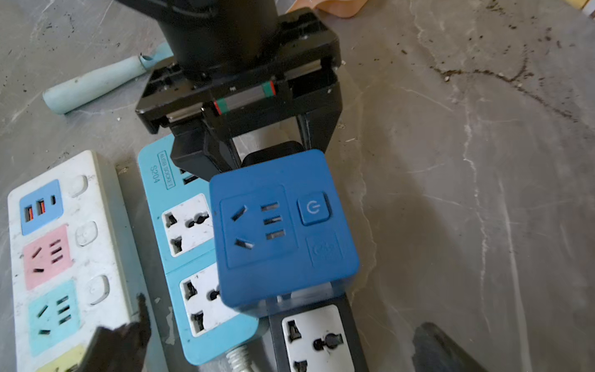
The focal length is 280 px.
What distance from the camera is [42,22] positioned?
0.348 meters

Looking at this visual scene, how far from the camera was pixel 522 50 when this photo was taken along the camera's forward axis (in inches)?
10.72

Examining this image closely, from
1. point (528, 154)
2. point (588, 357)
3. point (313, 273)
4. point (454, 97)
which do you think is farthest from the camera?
point (454, 97)

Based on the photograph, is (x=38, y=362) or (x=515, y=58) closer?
(x=38, y=362)

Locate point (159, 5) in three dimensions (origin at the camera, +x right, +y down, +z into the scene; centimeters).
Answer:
(-5.4, -6.5, 10.2)

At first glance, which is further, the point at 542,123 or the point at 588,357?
the point at 542,123

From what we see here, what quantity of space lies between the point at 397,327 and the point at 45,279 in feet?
0.797

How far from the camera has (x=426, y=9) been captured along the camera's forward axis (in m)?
0.300

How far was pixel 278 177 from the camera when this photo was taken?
0.437ft

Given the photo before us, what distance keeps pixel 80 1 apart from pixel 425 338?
0.518m

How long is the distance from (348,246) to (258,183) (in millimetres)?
48

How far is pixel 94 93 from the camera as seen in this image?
0.276 metres

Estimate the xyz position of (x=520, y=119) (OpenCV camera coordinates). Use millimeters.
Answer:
(181, -51, 245)

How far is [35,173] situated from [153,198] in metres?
0.163

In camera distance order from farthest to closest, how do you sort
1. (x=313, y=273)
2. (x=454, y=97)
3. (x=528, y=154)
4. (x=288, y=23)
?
(x=454, y=97)
(x=528, y=154)
(x=288, y=23)
(x=313, y=273)

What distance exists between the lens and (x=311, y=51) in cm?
12.8

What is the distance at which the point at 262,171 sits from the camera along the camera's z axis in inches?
5.31

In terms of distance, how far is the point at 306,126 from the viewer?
0.519ft

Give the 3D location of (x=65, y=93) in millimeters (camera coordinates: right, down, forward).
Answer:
(-238, -88, 264)

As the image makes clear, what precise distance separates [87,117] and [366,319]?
320 mm

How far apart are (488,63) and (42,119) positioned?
0.453 meters

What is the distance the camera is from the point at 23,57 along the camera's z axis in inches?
12.73

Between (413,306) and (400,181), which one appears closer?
(413,306)
